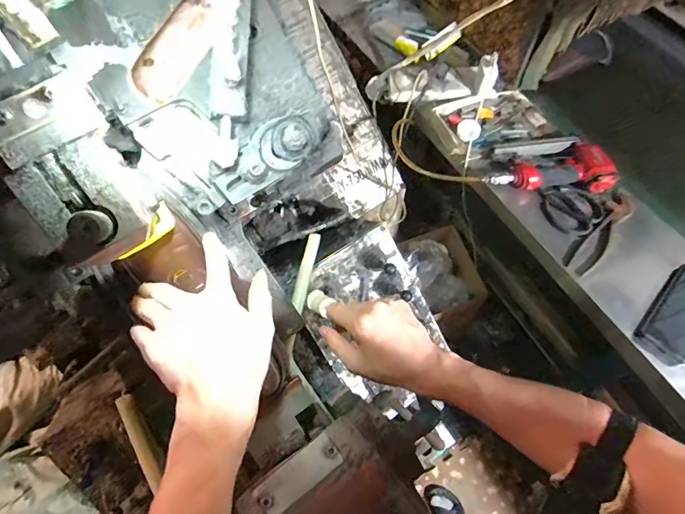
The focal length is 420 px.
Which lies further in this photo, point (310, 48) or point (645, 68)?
point (645, 68)

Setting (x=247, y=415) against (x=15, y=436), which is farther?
(x=15, y=436)

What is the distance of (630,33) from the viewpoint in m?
1.107

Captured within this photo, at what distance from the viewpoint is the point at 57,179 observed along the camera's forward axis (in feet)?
0.758

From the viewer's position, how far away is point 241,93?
40.8 cm

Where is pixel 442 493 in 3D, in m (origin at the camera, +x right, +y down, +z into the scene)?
(0.318, 0.754, 1.353)

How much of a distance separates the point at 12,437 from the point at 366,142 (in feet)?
5.271

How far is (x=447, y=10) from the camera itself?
1.089 m

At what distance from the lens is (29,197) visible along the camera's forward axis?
22.5 cm

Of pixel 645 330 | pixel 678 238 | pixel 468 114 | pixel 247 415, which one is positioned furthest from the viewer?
pixel 468 114

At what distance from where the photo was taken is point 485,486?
4.401 ft

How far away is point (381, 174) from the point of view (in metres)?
1.098

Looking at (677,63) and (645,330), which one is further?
(677,63)

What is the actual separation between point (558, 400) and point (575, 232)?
0.514 metres

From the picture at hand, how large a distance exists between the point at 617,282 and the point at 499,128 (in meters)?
0.410

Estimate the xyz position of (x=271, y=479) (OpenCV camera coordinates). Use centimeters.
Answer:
(-6.6, 20.5, 38.9)

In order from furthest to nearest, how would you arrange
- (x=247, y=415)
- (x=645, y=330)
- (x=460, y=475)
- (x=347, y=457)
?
(x=460, y=475)
(x=645, y=330)
(x=347, y=457)
(x=247, y=415)

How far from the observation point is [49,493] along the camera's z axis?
142.8cm

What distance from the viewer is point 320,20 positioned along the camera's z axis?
3.390ft

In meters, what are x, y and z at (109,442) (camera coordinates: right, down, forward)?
(-0.402, 0.320, 0.724)

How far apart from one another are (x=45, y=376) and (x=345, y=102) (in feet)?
4.188

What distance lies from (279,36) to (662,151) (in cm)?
111.2

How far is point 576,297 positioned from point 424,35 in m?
0.763
